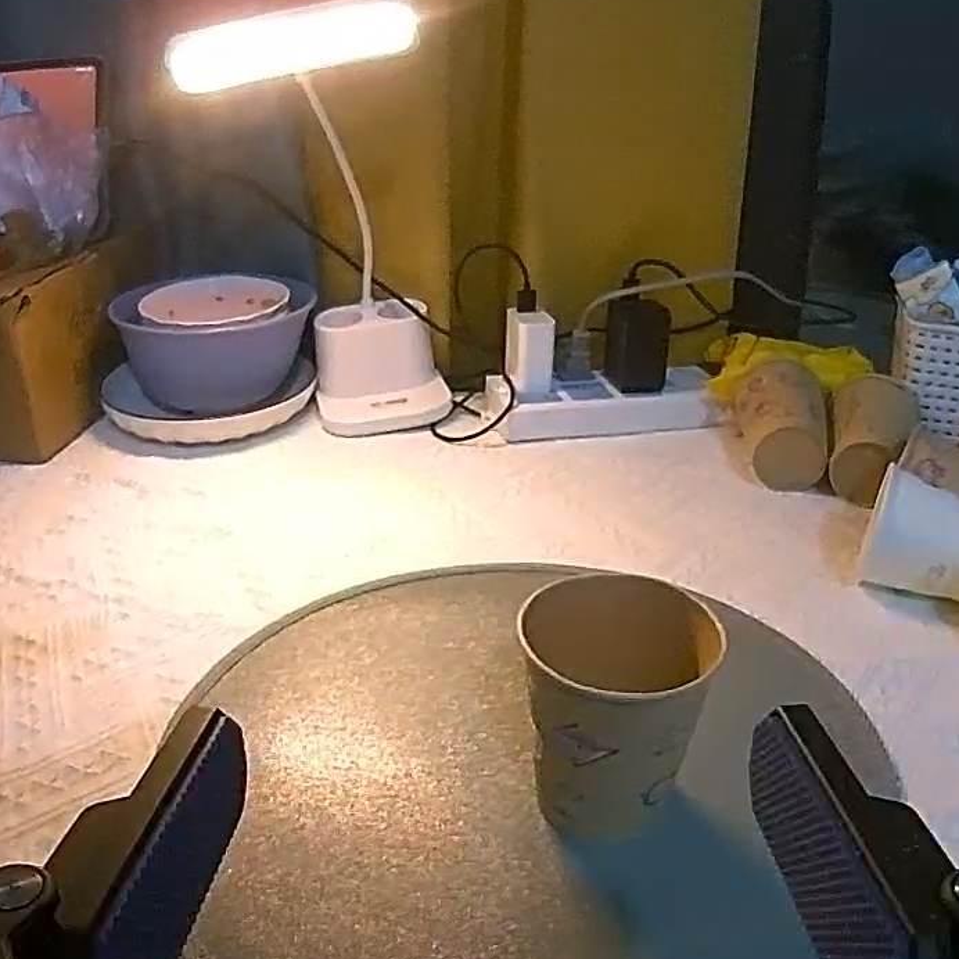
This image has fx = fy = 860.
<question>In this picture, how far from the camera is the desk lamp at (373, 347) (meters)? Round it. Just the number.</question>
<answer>0.65</answer>
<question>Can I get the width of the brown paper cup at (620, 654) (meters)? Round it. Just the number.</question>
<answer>0.06</answer>
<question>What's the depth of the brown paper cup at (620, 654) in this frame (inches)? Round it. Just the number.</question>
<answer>13</answer>
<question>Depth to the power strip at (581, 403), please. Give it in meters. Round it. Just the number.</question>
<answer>0.63</answer>
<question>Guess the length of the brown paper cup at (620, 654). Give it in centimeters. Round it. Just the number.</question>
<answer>9</answer>
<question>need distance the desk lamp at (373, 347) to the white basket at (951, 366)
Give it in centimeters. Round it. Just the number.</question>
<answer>43</answer>
